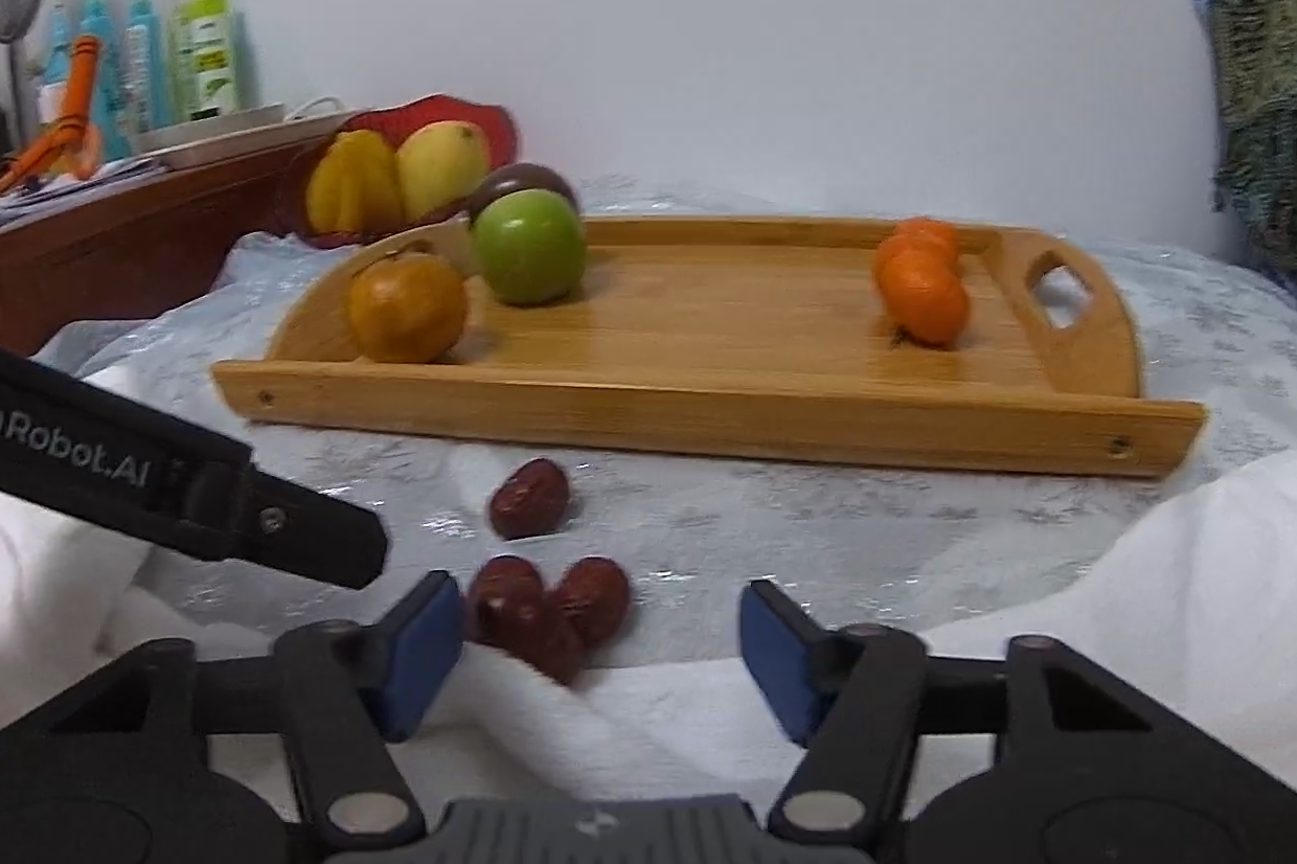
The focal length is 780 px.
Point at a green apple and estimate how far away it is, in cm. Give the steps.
Location: (530, 236)
Edges: (515, 191), (546, 302)
Span in the image = √((546 - 515)² + (302 - 191)²) = 115 px
True span ≈ 6.0 cm
Distance = focal length × true span / span in the image = 780 × 6.0 / 115 = 40.7 cm
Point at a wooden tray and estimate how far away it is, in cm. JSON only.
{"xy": [715, 336], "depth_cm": 33.9}
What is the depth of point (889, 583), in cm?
19.9
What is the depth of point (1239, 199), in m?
0.49
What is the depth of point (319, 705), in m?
0.07
